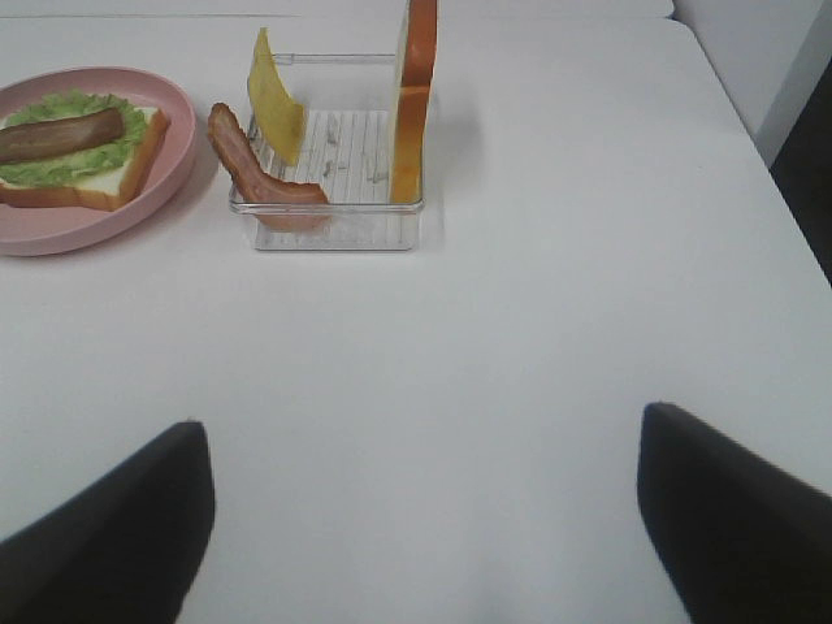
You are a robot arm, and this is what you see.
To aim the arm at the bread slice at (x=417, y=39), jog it 8 mm right and 72 mm up.
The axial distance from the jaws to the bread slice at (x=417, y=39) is 335 mm.
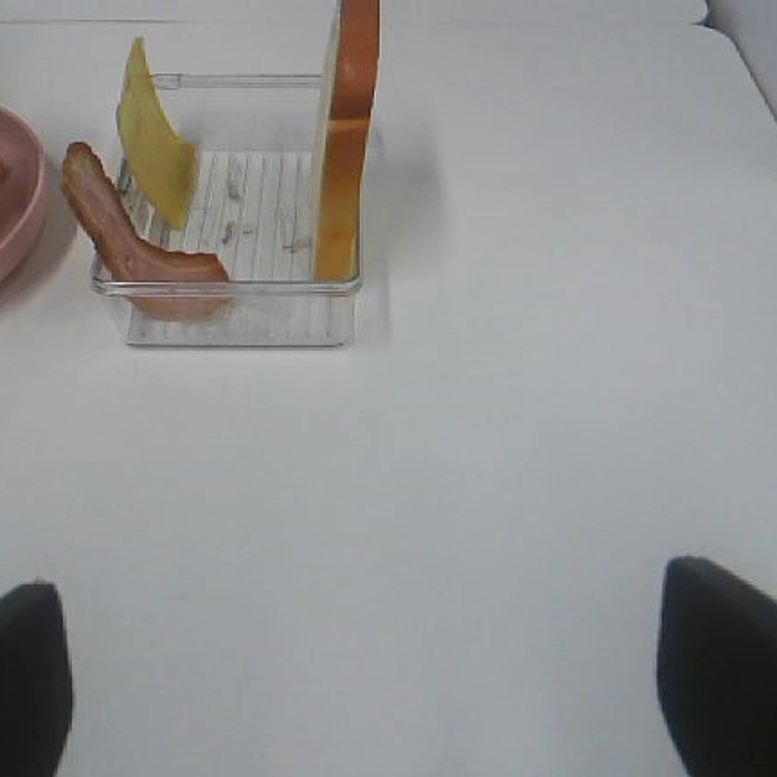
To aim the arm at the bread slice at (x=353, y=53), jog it 8 mm right and 72 mm up.
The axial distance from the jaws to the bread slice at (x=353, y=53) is 335 mm.
